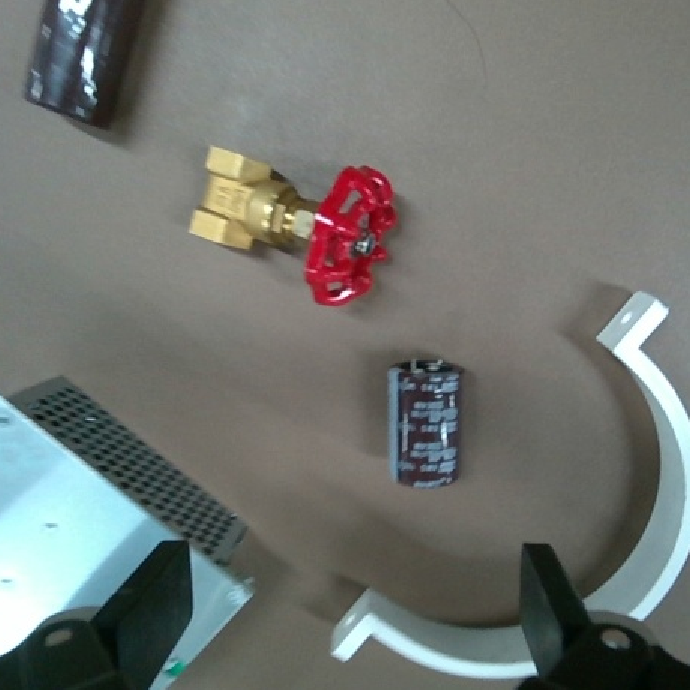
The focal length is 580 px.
vertical offset, wrist-cam image, gripper line to the electrolytic capacitor
(in cm) Round it.

up by 3 cm

Along the gripper's pointing direction, how far is the fingertip plane from the white bracket, in cm? Round it.

9 cm

Compute the x-y correction (end-effector frame, no approach) needed to point the gripper at the grey metal box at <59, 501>. (in cm) Round it.

left by 12 cm, then up by 0 cm

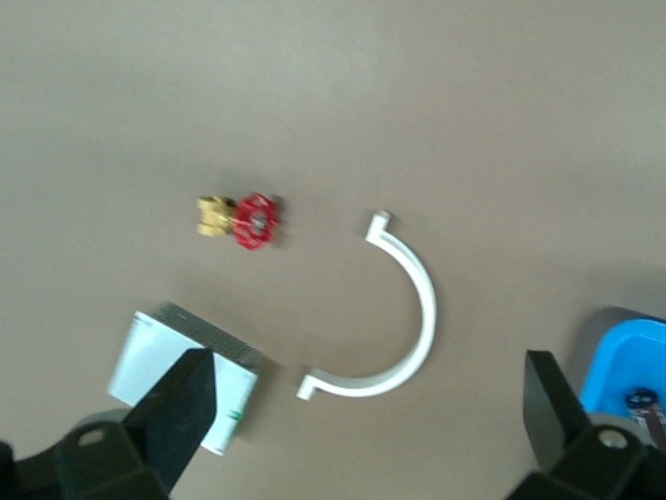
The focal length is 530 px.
Along the gripper's pointing direction, how far is the fingertip plane from the grey metal box at <148, 359>, in cm? Round it.

33 cm

Compute the x-y correction (end-effector frame, no approach) needed to point the gripper at the red valve at <242, 218>. (in cm) Round it.

left by 13 cm, then up by 0 cm

